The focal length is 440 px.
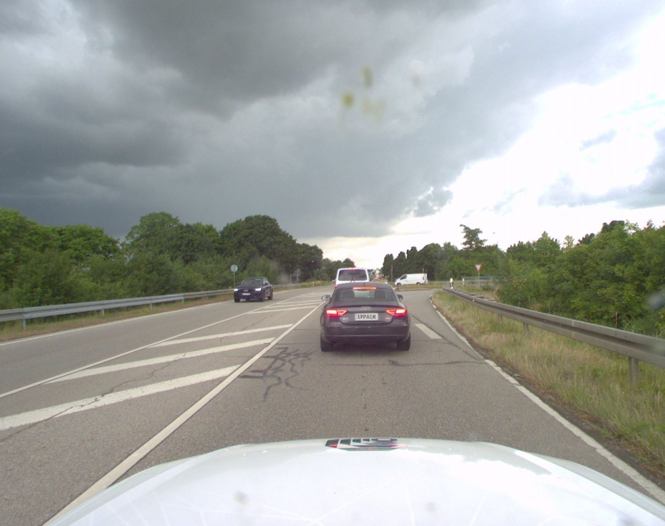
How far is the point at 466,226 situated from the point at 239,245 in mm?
38523

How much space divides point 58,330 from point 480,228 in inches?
2781

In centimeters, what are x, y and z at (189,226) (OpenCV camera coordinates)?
(-2084, -526, 6597)

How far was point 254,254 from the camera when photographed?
6976cm

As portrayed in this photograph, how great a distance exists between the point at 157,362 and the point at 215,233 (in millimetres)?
70971

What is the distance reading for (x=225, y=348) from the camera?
9562 mm

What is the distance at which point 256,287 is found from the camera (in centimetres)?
2871

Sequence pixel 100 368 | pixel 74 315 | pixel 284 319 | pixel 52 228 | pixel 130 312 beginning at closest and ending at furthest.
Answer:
pixel 100 368 → pixel 284 319 → pixel 74 315 → pixel 130 312 → pixel 52 228

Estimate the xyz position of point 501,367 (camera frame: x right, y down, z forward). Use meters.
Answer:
(2.75, 1.67, 6.98)

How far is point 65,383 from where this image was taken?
662 centimetres

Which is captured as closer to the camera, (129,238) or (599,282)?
(599,282)

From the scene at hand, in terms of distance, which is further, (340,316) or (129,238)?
(129,238)

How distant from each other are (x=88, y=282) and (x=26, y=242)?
29790mm

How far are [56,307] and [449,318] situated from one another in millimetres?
12632

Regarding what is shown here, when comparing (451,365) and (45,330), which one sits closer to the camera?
(451,365)

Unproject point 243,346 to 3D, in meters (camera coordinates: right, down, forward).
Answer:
(-1.94, 1.82, 9.78)

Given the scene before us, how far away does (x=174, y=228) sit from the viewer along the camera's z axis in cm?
6556

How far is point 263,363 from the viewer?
788cm

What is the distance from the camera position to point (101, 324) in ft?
50.6

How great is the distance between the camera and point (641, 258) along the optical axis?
22032 millimetres

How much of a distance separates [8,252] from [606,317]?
48.0 meters

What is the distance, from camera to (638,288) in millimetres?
21534

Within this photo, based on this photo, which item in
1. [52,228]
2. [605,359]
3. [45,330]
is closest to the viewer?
[605,359]
